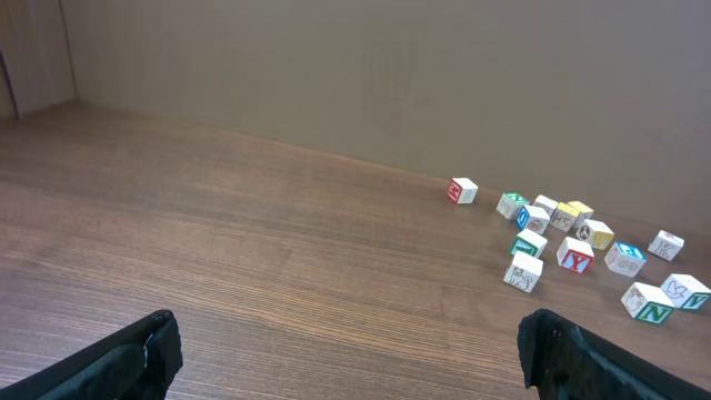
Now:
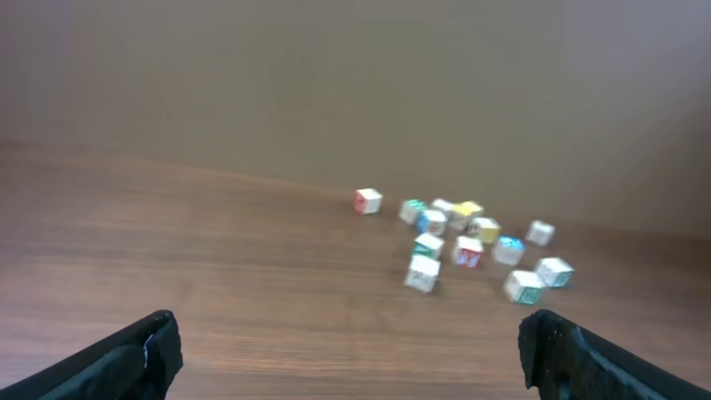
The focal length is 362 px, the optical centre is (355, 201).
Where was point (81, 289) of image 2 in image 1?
[195, 244]
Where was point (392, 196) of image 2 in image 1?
[488, 187]
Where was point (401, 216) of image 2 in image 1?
[499, 209]
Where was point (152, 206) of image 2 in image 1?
[255, 176]
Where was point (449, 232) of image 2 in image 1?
[552, 232]
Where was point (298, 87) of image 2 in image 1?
[400, 68]
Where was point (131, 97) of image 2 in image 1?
[243, 74]
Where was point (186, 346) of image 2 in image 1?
[282, 310]
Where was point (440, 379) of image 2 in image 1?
hidden
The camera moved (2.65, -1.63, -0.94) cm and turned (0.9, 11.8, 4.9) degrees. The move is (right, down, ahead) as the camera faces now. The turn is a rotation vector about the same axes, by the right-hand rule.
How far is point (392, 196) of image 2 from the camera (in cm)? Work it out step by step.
Same point in image 1: (488, 187)
Lens distortion: small
With the camera's turn undone = (488, 187) rotated by (-0.9, -11.8, -4.9) degrees = (407, 186)
Disparity in x = 407 - 392 = 15 px
Pixels from centre = 407 - 355 = 52 px
Depth = (focal length * move right - pixels from centre * move ahead) / disparity = (362 * 2.65 - 52 * (-0.94)) / 15 = (959.3 - (-48.88)) / 15 = 1008.18 / 15 = 67.2 cm
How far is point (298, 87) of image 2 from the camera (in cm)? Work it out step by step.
Same point in image 1: (400, 68)
Lens distortion: small
With the camera's turn undone = (400, 68) rotated by (-0.9, -11.8, -4.9) degrees = (314, 74)
Disparity in x = 314 - 298 = 16 px
Pixels from centre = 314 - 355 = -41 px
Depth = (focal length * move right - pixels from centre * move ahead) / disparity = (362 * 2.65 - (-41) * (-0.94)) / 16 = (959.3 - 38.54) / 16 = 920.76 / 16 = 57.5 cm
